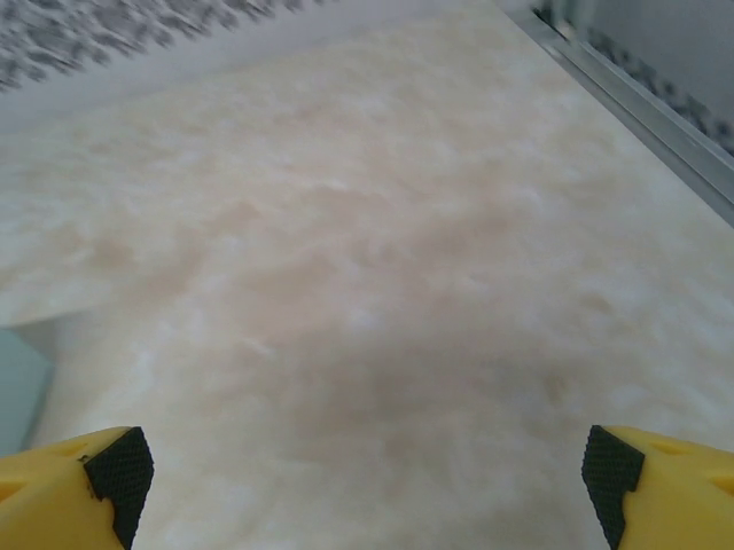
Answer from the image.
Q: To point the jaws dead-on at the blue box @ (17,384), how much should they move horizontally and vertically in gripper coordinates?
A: left by 6.6 inches and down by 2.6 inches
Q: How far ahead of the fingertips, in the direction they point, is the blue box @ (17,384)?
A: 4.0 inches
